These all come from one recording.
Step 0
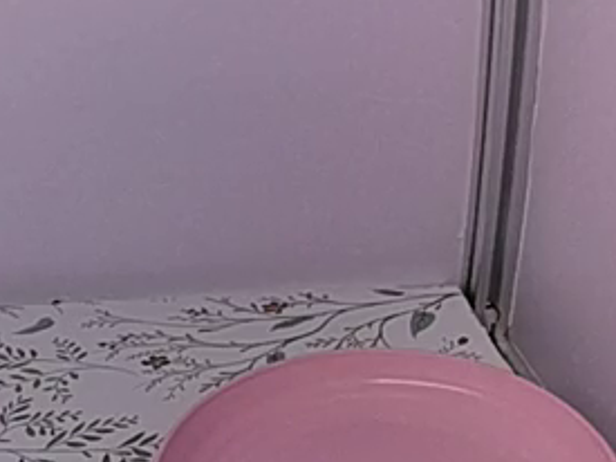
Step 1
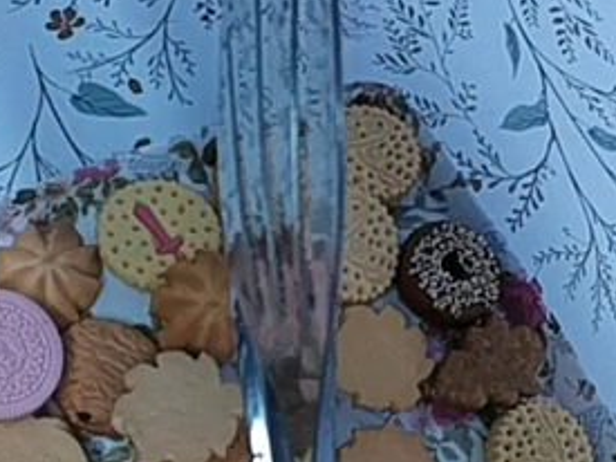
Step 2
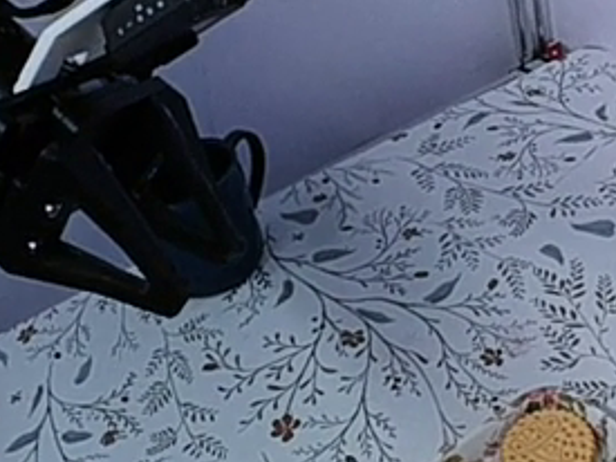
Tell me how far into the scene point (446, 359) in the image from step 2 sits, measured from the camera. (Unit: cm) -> 43.8 cm
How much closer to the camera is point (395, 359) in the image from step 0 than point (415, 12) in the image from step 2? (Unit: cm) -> 32.2 cm
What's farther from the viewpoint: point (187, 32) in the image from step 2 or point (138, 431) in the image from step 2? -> point (138, 431) in the image from step 2
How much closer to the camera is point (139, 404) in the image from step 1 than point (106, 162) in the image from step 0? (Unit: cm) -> 24.5 cm
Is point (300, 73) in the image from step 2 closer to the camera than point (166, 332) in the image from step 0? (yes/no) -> no
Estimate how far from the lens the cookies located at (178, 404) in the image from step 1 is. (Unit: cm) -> 24.2 cm
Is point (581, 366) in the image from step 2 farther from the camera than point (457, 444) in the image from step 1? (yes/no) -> yes
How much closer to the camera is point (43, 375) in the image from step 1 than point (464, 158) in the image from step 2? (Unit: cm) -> 36.6 cm
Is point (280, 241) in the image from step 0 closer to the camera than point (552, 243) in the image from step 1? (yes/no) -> no
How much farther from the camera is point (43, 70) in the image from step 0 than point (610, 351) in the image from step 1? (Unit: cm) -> 12.6 cm
